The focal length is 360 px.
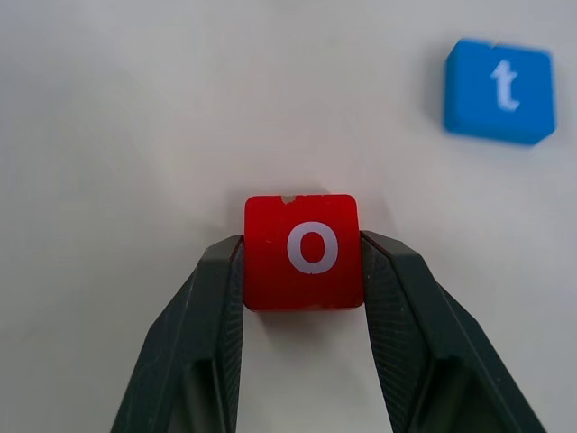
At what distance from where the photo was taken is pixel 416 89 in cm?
12.3

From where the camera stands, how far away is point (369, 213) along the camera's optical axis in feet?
0.37

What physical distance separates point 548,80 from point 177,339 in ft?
0.43

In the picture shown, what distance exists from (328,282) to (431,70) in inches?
3.39

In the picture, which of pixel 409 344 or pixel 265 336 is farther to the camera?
pixel 265 336

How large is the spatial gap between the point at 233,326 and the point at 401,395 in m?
0.04

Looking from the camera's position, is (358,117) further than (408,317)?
Yes

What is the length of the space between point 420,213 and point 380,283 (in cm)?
4.3

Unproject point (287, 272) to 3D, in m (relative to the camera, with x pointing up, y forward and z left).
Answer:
(-0.015, 0.093, -0.001)

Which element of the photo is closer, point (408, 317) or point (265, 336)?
point (408, 317)

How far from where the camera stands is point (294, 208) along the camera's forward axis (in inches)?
3.78

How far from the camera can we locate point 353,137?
119mm

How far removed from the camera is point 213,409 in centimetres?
6.2

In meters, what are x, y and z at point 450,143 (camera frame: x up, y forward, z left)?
(0.024, 0.119, -0.056)

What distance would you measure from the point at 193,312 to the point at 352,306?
0.145ft

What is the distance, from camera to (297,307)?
9.2cm

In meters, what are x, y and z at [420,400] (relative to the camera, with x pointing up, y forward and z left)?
(-0.033, 0.062, -0.024)

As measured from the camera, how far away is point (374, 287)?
0.279ft

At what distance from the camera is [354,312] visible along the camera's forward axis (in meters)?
0.10

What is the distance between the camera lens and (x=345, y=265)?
9.3 centimetres

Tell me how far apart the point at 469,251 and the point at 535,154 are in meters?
0.04
